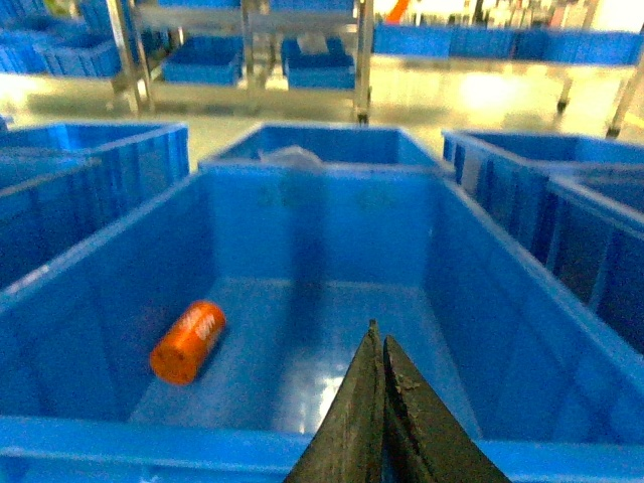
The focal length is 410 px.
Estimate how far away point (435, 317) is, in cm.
49.6
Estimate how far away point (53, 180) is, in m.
0.459
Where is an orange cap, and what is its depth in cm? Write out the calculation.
Location: (188, 343)
Endpoints: (164, 380), (212, 302)
Size in the image = sqrt((212 - 164)^2 + (380 - 302)^2) = 92 px
Physical size: about 9.0 cm
Distance = focal length * physical size / size in the image = 410 * 9.0 / 92 = 40.1 cm
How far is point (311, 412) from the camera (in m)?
0.367
